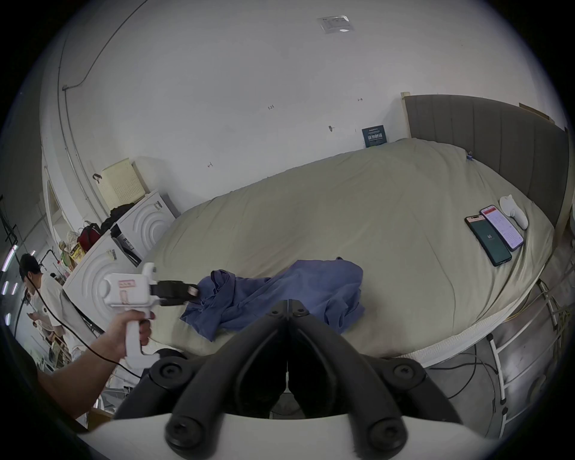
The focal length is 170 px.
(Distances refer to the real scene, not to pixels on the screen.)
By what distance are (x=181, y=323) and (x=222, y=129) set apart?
1.252 metres

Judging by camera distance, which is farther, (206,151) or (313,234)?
(206,151)

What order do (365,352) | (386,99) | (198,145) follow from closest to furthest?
(365,352)
(386,99)
(198,145)

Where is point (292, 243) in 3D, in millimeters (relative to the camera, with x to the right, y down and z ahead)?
(14, 39, 484)

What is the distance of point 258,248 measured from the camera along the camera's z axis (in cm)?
52.4

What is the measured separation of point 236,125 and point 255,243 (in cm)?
98.6

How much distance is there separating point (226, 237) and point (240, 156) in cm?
80.3

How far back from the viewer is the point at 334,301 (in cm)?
21.0

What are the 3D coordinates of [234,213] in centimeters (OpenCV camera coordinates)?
(-26.9, -8.4, 83.3)

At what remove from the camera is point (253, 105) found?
965 mm

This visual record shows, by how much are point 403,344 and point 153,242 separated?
63.68 inches

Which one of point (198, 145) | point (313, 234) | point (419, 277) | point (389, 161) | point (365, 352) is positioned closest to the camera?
point (365, 352)

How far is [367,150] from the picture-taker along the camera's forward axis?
0.942 m

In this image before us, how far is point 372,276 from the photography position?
31.0 centimetres

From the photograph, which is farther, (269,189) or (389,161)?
(269,189)

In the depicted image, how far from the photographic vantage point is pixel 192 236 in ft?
2.696

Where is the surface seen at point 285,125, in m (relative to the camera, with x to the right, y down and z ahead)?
(-0.015, -0.730, 1.047)

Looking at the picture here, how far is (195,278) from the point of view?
52.1 centimetres

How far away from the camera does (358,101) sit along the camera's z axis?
887mm

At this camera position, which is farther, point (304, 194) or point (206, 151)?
point (206, 151)

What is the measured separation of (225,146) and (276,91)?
563mm

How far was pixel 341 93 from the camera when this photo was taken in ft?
2.865

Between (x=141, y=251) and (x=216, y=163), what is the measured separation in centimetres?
94.1
